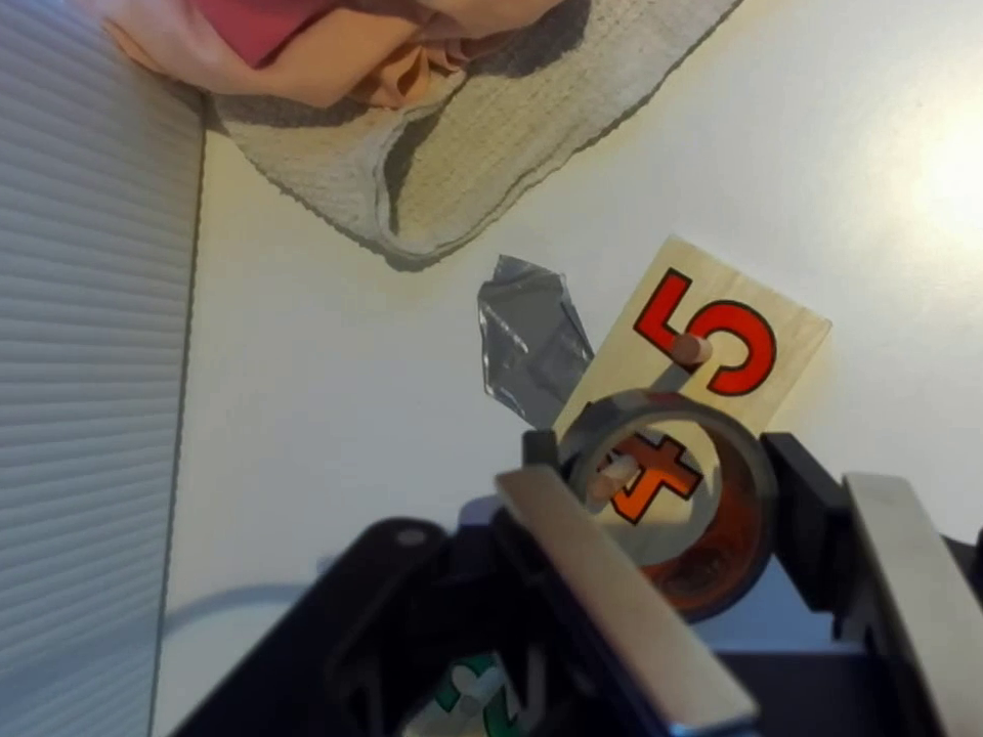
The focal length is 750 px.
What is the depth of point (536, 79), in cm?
24.7
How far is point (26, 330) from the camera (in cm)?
22.5
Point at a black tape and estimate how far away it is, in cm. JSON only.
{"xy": [740, 511], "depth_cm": 16.4}
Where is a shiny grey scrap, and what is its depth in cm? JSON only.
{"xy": [532, 339], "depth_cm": 24.8}
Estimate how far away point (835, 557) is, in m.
0.13
